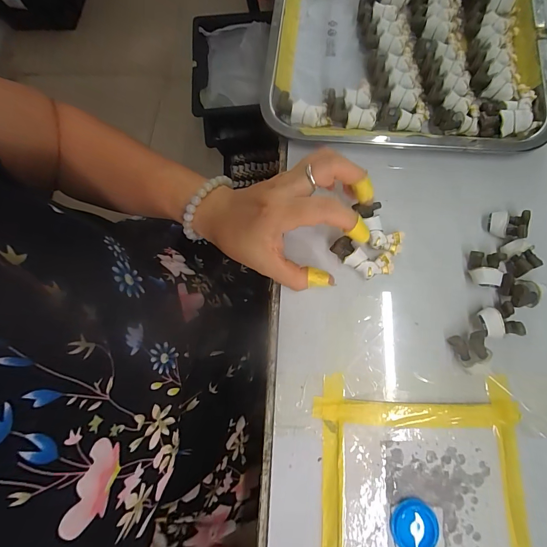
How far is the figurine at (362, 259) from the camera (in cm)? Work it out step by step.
Edges: (330, 247), (391, 272)
Real size ≈ 5.2 cm
Size in the image = √((391 − 330)² + (272 − 247)²) = 66 px
Focal length ≈ 320 px
Distance from the camera = focal length × real size / size in the image = 320 × 5.2 / 66 = 25.2 cm
